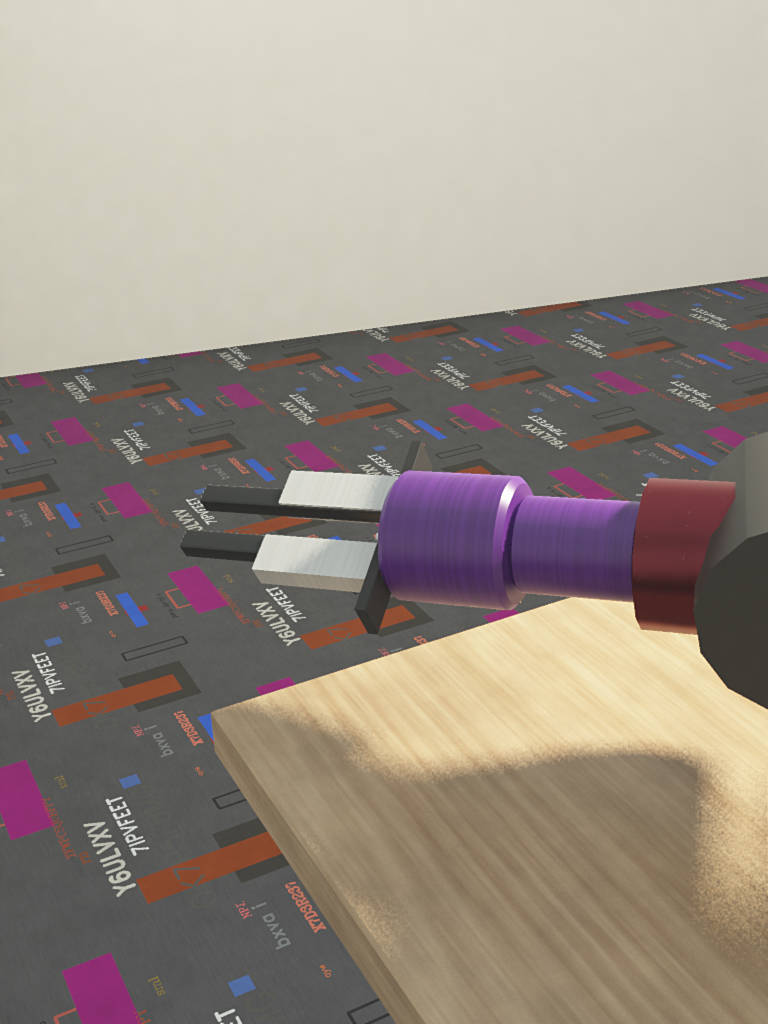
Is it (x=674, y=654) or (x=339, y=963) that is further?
(x=339, y=963)

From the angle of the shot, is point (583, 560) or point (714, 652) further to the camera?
point (583, 560)

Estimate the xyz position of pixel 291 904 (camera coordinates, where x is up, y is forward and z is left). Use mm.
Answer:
(-459, 1468, 108)

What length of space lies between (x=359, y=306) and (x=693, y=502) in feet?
9.15

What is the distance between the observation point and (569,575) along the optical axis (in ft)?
1.92

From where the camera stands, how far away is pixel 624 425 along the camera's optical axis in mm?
2700

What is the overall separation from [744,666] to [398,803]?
0.18m

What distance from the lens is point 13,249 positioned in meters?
2.95

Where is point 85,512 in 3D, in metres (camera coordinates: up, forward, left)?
(-0.001, 2.398, 0.571)

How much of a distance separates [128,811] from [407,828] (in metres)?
1.12

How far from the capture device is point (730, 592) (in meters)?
0.52

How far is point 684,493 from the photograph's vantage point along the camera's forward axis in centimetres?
56.4

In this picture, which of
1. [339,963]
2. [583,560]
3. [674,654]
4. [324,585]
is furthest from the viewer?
[339,963]

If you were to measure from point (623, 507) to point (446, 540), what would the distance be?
0.08 m

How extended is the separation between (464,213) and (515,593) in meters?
2.78

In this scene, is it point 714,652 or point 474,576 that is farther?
point 474,576

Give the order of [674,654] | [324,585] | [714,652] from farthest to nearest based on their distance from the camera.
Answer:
[674,654]
[324,585]
[714,652]

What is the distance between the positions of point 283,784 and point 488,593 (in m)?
0.14

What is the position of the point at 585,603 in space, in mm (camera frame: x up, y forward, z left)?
(-55, 756, -122)

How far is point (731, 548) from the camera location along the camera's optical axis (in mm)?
516

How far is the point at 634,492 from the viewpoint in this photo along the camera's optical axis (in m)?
2.41

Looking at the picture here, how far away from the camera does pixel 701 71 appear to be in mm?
3307

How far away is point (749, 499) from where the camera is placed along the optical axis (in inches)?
21.24
